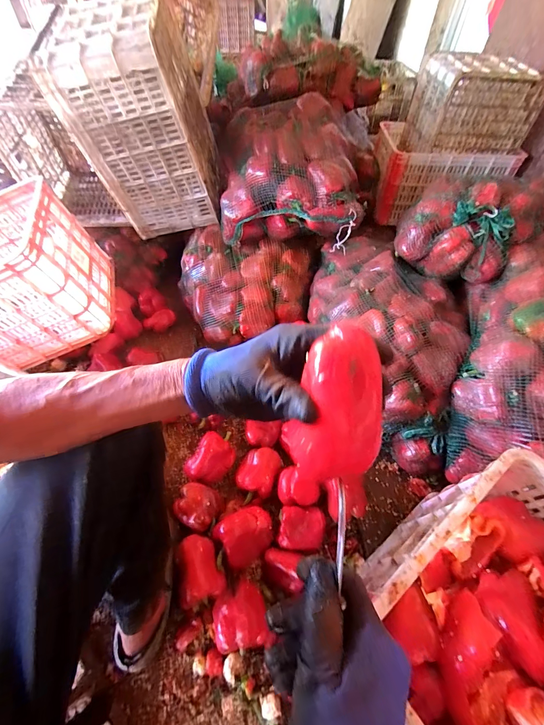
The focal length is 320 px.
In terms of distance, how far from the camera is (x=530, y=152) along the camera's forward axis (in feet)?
4.173

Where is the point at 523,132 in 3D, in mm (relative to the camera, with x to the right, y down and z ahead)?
(925, -845, 1187)

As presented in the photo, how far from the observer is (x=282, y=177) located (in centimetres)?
92.9

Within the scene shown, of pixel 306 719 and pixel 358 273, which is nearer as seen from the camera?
pixel 306 719

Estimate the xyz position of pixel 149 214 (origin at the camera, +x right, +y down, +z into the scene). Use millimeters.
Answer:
(-415, -501, 1096)

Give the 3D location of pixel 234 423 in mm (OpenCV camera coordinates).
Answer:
(-103, 168, 882)

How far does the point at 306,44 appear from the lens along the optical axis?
1.160 m

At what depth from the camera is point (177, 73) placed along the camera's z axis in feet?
2.742

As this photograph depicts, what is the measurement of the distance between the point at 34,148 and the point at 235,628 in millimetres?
1462

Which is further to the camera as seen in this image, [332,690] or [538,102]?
[538,102]

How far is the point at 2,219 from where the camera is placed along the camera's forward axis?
0.907 metres

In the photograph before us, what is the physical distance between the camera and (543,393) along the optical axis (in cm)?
61.2

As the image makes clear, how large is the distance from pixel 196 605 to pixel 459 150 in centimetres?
166.2

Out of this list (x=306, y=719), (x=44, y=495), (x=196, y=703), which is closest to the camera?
(x=306, y=719)

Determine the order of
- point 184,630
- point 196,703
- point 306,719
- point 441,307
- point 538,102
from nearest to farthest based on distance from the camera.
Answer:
1. point 306,719
2. point 196,703
3. point 184,630
4. point 441,307
5. point 538,102

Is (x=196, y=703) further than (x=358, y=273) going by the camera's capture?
No

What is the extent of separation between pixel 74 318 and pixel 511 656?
1.013 meters

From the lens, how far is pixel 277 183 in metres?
0.918

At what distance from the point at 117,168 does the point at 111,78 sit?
225mm

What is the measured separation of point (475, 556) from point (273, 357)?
435 millimetres

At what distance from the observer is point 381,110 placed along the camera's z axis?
85.44 inches

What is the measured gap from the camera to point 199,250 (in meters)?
1.114

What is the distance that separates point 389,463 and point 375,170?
1.066 meters
